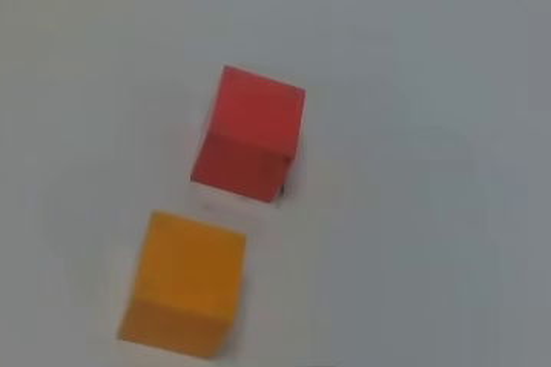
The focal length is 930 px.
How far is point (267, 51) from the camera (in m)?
0.49
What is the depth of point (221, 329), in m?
0.35
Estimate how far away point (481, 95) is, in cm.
51.8
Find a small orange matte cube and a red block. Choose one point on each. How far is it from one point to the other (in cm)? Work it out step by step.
Small orange matte cube: pixel (191, 269), depth ≈ 35.6 cm
Red block: pixel (249, 149), depth ≈ 40.3 cm
Difference in the image plane ≈ 5.3 cm
Depth difference = 40.3 - 35.6 = 4.7 cm
Distance = √(difference in the image plane² + depth difference²) = √(5.3² + 4.7²) = 7.1 cm
